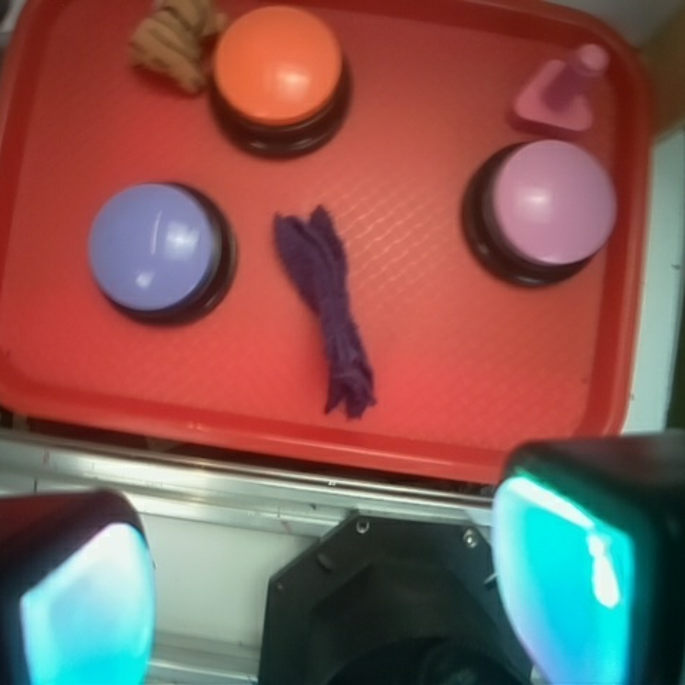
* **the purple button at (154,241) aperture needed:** 6.8 cm
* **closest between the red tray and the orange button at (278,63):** the orange button
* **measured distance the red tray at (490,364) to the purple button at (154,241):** 19.9 cm
